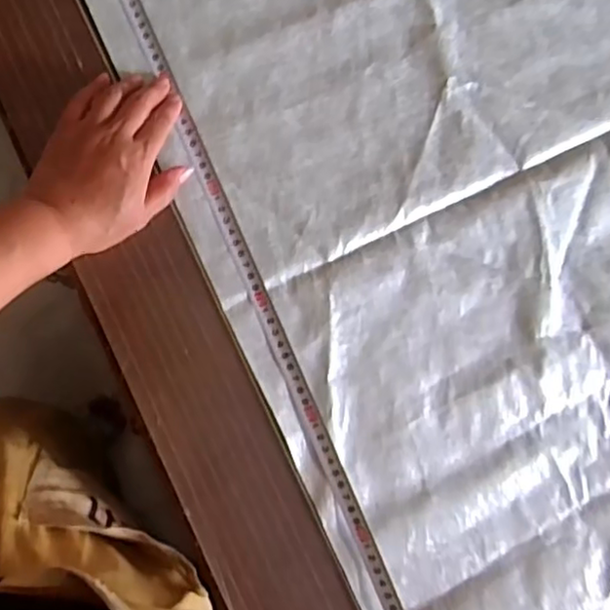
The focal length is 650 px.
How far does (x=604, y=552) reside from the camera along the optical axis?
2.066 feet

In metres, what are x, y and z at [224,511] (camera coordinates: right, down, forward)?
(-0.068, 0.160, 0.526)

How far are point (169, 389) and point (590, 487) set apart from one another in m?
0.364

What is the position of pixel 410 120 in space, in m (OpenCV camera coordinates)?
(0.086, -0.162, 0.589)

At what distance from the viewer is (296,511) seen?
21.43 inches

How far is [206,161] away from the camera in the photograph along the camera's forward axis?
20.62 inches

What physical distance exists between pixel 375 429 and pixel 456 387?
79 millimetres

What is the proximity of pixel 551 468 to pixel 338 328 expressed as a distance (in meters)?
0.214

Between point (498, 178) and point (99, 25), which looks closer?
point (99, 25)

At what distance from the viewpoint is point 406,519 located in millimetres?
575

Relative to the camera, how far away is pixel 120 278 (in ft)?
1.628

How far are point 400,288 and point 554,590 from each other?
0.268 m

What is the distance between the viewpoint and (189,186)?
51.8cm

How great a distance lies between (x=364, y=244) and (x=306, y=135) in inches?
4.07

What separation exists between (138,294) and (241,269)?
87 mm

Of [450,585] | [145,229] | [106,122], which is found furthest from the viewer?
[450,585]

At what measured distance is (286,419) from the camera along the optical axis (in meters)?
0.542

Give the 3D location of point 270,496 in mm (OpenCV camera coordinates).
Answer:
(-33, 150, 538)

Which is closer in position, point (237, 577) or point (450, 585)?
point (237, 577)

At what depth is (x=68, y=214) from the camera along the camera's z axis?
1.429ft

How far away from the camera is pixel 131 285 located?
1.641 feet

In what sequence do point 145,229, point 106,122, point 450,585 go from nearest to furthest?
point 106,122
point 145,229
point 450,585
